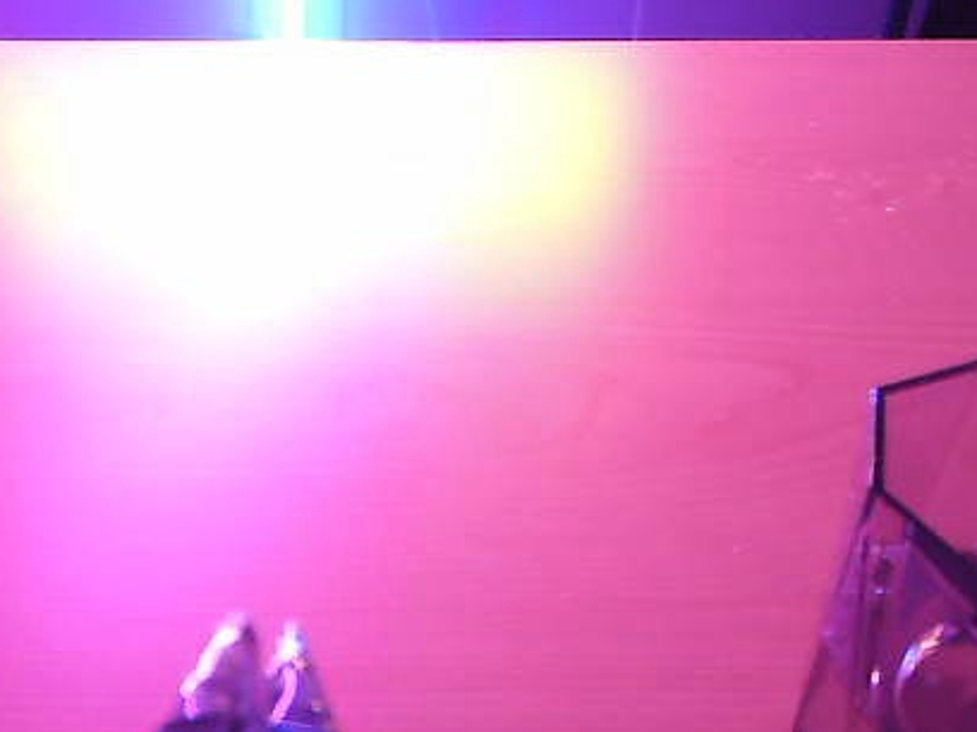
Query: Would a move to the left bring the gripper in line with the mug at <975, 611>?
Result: no
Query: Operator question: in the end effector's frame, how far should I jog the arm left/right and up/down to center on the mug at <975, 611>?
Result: The sideways and vertical offset from the gripper's axis to the mug at <975, 611> is 10.3 cm right and 5.5 cm down.
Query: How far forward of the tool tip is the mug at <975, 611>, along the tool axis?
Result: Along the tool axis, the mug at <975, 611> sits beyond the tool tip by 5.7 cm.
